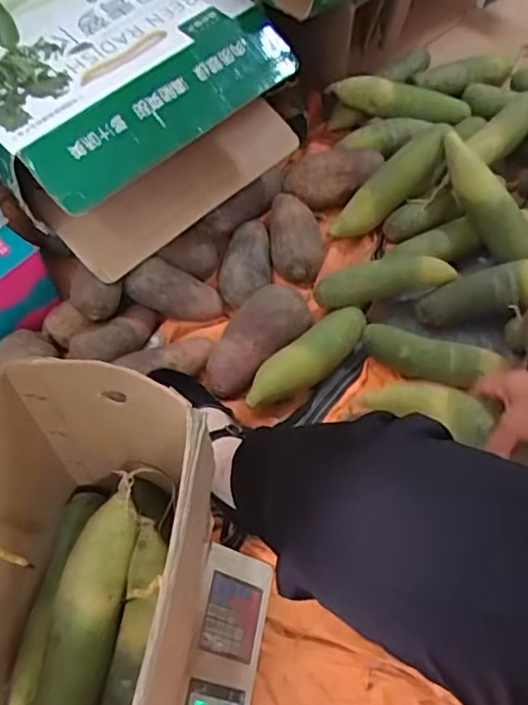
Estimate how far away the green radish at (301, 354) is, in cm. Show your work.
Edge pixels: (248, 405), (365, 317)
Real span ≈ 18.3 cm
Span in the image = √((365 − 248)² + (405 − 317)²) = 146 px
Focal length ≈ 610 px
Depth = focal length × real span ÷ span in the image = 610 × 18.3 ÷ 146 = 76.5 cm
